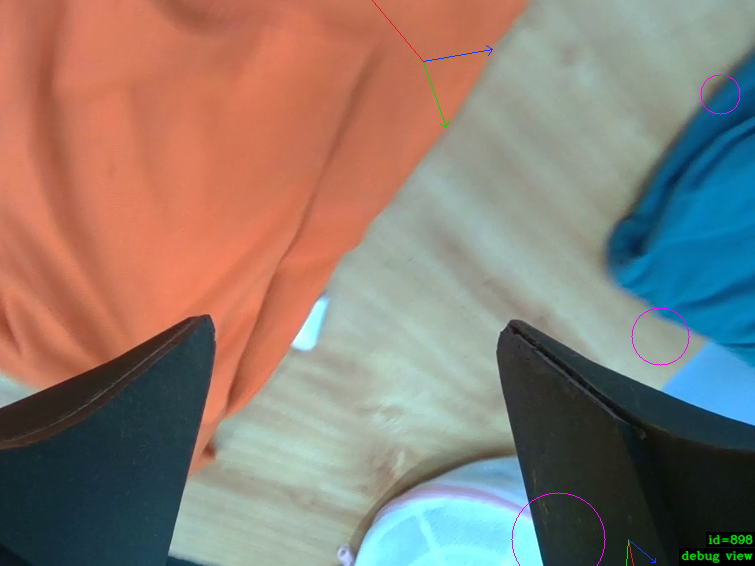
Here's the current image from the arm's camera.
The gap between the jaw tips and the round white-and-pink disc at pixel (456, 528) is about 266 mm.
